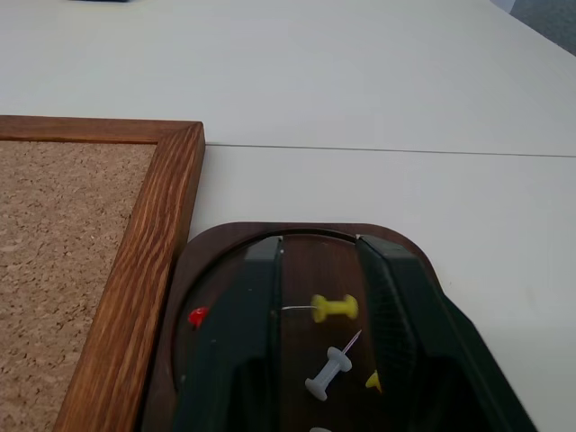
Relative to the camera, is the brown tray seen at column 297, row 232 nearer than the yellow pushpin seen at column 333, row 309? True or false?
false
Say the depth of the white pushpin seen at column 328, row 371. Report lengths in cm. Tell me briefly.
Measured from the camera, the white pushpin seen at column 328, row 371 is 10.0 centimetres away.
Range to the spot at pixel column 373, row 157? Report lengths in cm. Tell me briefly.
The depth of the spot at pixel column 373, row 157 is 19.1 centimetres.
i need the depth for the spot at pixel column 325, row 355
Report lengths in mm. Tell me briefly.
The spot at pixel column 325, row 355 sits 106 millimetres from the camera.
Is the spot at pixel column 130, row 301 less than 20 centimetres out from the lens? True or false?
true
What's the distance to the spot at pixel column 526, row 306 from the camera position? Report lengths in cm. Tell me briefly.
Along the camera's viewing axis, the spot at pixel column 526, row 306 is 13.0 centimetres out.
